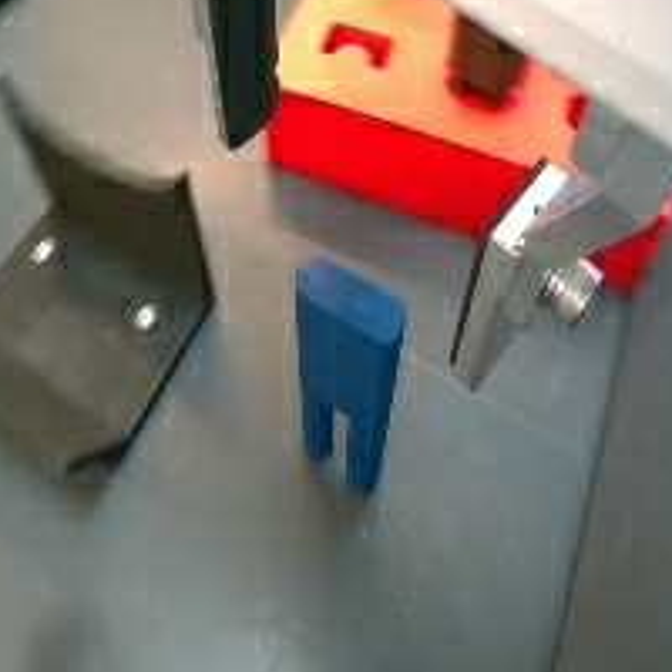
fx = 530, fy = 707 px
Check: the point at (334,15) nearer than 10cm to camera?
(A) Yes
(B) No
B
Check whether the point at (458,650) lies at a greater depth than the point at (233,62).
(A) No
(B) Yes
B
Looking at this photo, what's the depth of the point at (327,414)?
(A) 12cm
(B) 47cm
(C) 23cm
C
